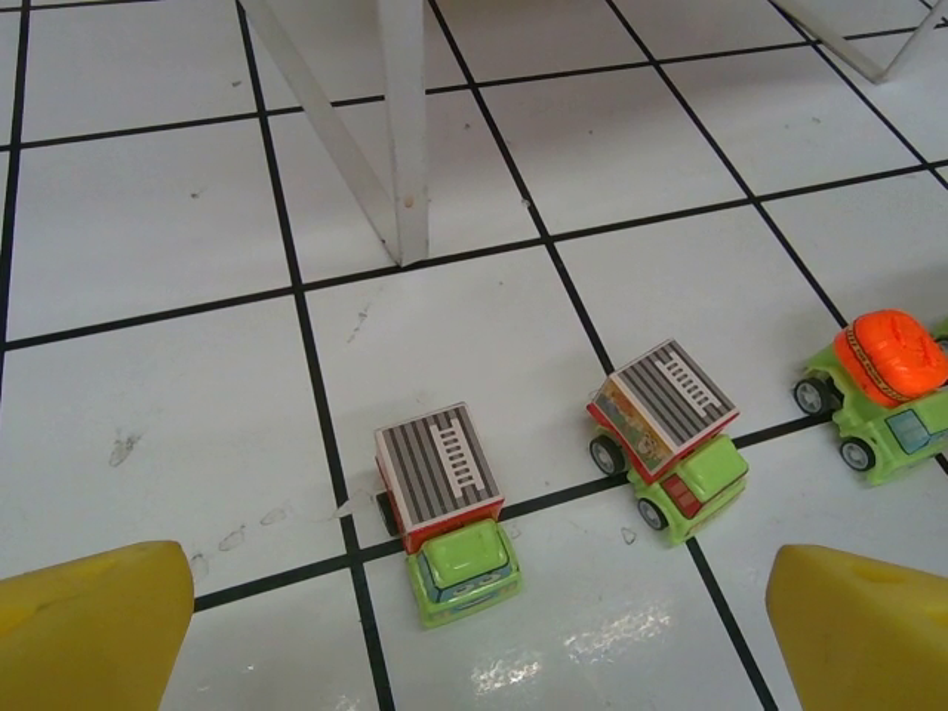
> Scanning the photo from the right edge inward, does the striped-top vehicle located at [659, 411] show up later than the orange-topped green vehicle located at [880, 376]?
Yes.
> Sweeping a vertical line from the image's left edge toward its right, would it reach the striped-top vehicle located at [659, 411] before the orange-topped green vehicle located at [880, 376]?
Yes.
